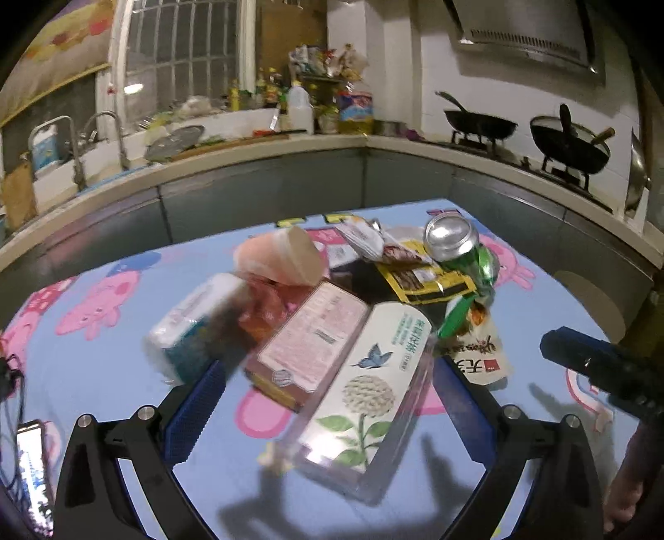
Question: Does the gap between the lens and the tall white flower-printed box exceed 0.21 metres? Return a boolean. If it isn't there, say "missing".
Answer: False

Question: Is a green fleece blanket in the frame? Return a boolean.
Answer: False

